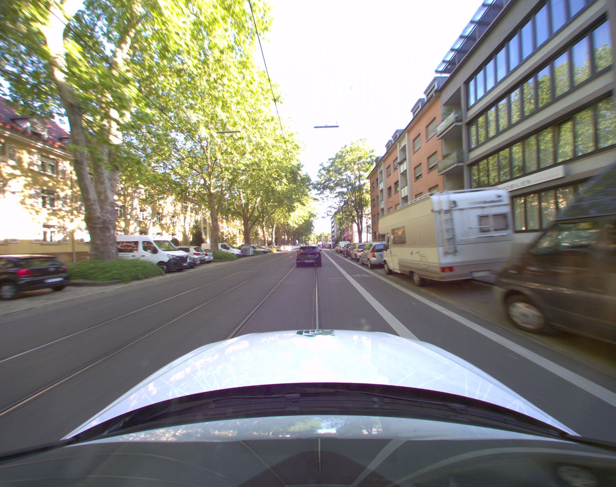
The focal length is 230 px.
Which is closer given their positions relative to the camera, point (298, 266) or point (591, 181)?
point (591, 181)

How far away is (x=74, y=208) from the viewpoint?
21.8m

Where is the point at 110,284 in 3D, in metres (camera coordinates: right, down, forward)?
(-8.88, 1.82, 10.16)

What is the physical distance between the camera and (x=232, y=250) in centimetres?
2738

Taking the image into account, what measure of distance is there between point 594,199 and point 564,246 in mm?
738

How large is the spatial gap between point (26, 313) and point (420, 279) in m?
11.6

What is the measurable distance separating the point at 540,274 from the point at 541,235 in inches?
23.6

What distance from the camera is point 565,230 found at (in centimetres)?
322

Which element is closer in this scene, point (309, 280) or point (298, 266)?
point (309, 280)

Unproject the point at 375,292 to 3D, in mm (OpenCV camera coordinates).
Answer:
(1979, 1546, 7223)

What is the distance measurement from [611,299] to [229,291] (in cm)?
822

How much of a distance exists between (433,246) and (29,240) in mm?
28422

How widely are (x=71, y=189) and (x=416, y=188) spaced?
3342cm

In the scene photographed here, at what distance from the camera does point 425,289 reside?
7510 mm

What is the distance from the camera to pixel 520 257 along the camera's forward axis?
150 inches

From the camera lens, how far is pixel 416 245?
756 cm

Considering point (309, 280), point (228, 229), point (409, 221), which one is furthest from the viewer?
point (228, 229)

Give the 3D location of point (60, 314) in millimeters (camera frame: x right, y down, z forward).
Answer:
(-6327, 1790, 5795)

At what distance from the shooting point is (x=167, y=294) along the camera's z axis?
768cm

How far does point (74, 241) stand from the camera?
21588mm

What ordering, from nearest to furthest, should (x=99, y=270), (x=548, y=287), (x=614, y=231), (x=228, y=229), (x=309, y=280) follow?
1. (x=614, y=231)
2. (x=548, y=287)
3. (x=309, y=280)
4. (x=99, y=270)
5. (x=228, y=229)

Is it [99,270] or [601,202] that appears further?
[99,270]

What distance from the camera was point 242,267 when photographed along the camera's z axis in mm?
15977
